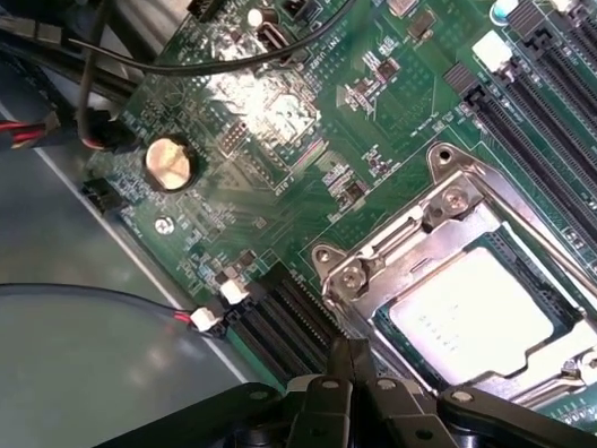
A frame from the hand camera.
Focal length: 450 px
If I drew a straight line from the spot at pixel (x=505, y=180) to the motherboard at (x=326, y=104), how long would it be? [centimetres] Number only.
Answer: 6.4
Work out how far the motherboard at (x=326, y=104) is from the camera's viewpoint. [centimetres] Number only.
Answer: 15.2
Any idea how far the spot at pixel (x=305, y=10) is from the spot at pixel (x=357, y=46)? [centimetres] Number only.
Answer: 2.0
